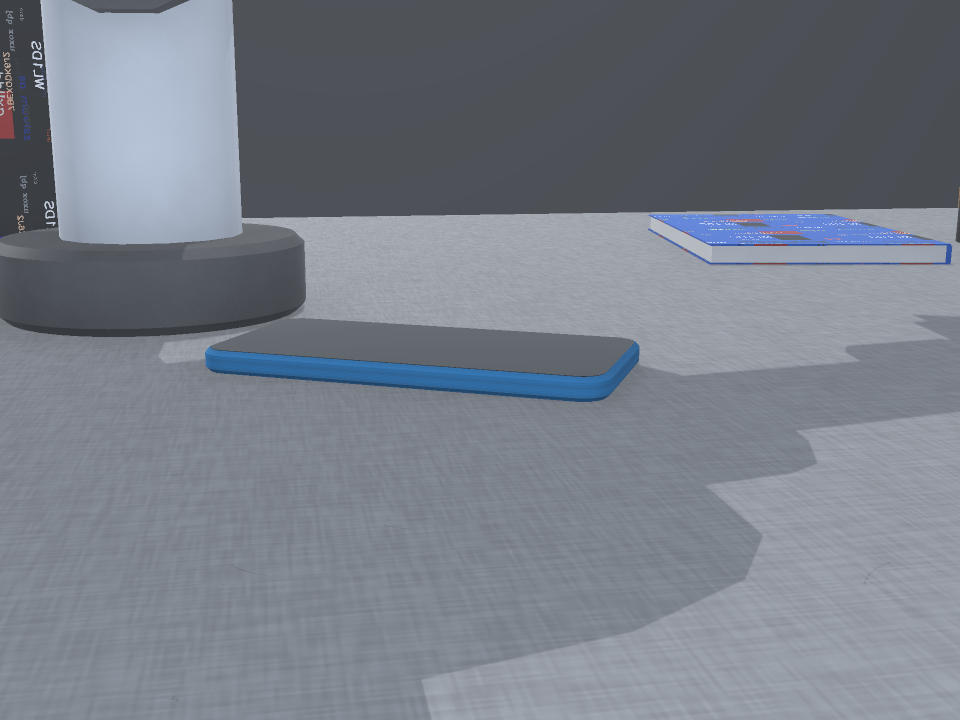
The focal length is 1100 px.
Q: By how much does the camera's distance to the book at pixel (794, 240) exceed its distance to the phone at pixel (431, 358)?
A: Depth difference is 12.7 inches.
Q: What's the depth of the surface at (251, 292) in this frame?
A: About 18.3 inches.
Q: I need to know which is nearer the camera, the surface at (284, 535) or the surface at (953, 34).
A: The surface at (284, 535) is in front.
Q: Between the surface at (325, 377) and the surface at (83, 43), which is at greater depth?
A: The surface at (83, 43) sits farther back.
